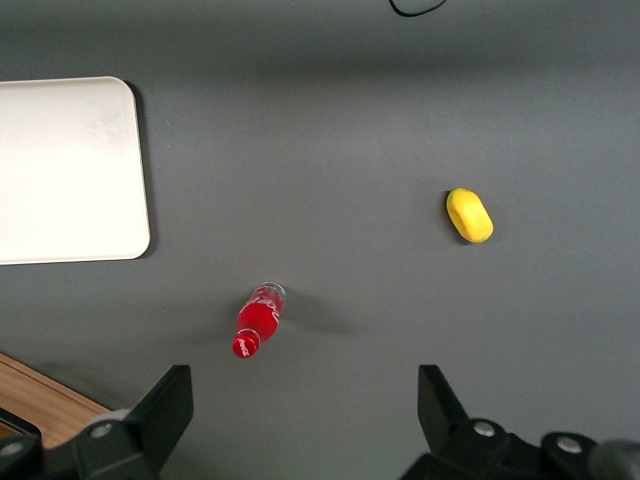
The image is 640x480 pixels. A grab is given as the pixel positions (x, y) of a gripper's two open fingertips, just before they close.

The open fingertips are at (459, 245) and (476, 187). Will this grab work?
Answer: Yes

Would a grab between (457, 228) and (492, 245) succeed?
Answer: No

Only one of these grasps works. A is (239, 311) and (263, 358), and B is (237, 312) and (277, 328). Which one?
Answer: A

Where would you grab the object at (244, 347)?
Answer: [[230, 328], [269, 346]]

